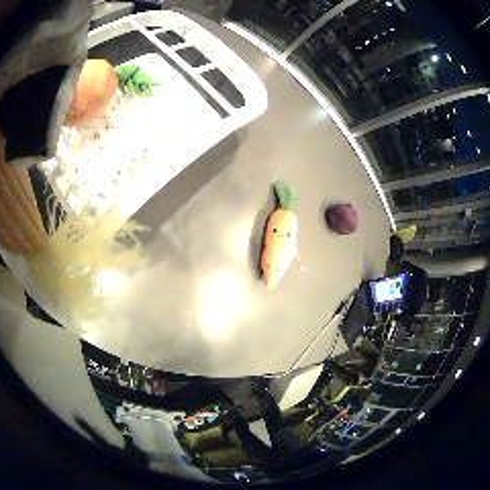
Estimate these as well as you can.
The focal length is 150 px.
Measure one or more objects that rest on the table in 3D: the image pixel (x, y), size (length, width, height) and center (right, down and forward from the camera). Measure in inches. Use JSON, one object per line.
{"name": "orange carrot plush toy", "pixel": [280, 239], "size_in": [8.9, 2.6, 2.3], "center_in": [2.7, -1.1, 12.2]}

